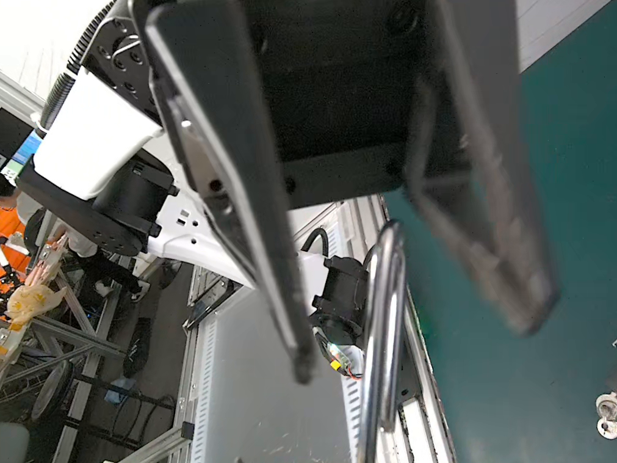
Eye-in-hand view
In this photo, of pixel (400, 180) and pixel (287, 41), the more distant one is pixel (400, 180).
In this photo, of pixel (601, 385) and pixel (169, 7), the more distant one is pixel (601, 385).
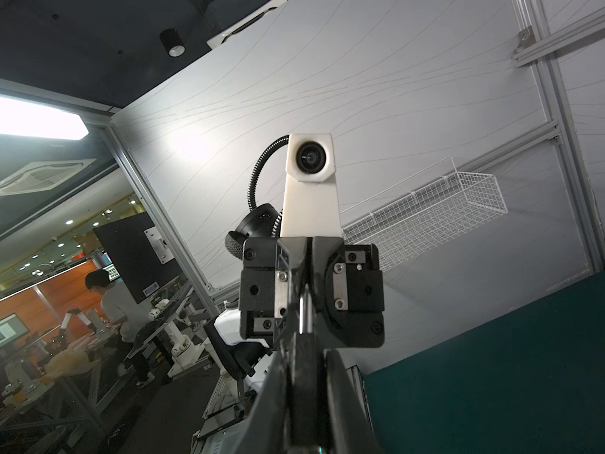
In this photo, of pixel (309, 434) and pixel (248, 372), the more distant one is pixel (248, 372).
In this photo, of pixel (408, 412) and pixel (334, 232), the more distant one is pixel (408, 412).
